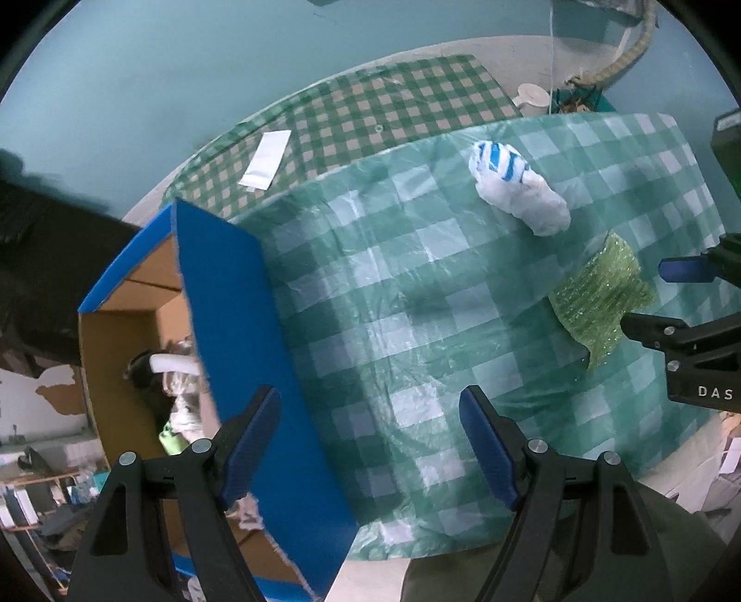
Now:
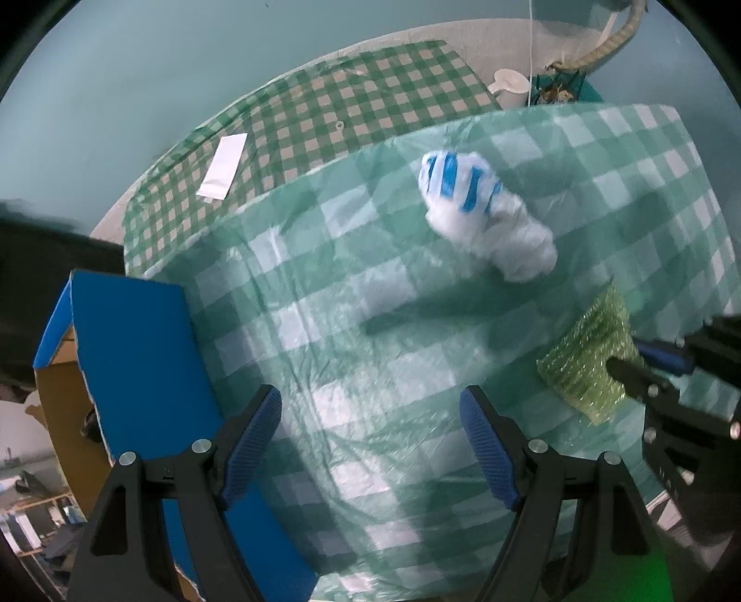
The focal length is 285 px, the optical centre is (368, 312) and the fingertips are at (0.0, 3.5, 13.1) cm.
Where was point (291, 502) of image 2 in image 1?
[346, 436]
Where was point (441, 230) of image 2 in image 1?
[488, 195]
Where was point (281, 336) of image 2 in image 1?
[356, 275]
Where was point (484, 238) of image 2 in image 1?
[518, 201]
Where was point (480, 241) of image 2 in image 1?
[516, 202]
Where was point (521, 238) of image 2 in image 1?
[544, 201]
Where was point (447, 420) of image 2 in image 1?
[494, 345]
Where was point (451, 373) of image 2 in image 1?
[496, 306]
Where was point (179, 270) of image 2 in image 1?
[256, 225]
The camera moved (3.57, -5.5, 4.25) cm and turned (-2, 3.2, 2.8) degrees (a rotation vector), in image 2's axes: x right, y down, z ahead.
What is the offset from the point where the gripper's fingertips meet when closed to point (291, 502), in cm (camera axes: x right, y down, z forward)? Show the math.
Same point in image 1: (346, 436)
Lens distortion: too large to triangulate
Depth by eye ≈ 18.7 cm
Right of the camera ≈ -6.3 cm
Down from the camera ≈ 15.5 cm
Offset = (right, down, depth) - fingertips = (-6.3, 15.5, 18.7) - (0.0, 3.5, 13.1) = (-6.3, 12.0, 5.6) cm
Would closing now pinch that exact spot? no
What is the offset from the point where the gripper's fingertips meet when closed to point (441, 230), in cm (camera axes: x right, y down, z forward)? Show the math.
Same point in image 1: (488, 195)
Lens distortion: too large to triangulate
Depth by eye ≈ 15.3 cm
Right of the camera ≈ 4.1 cm
Down from the camera ≈ -4.7 cm
Offset = (right, down, depth) - fingertips = (4.1, -4.7, 15.3) - (0.0, 3.5, 13.1) = (4.1, -8.2, 2.2) cm
Would closing now pinch that exact spot? no
